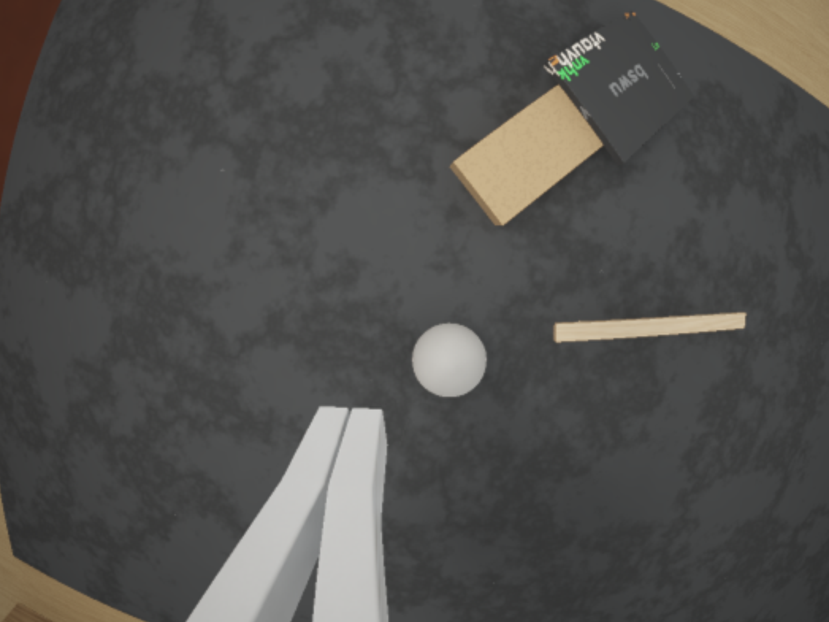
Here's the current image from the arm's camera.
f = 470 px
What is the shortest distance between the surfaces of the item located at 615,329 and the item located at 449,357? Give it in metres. 0.048 meters
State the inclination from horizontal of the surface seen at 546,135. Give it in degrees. 0°
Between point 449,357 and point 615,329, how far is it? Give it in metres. 0.113 meters
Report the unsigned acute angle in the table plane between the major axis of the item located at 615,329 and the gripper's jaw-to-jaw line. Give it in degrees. 0°
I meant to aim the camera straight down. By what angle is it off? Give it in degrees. 10°
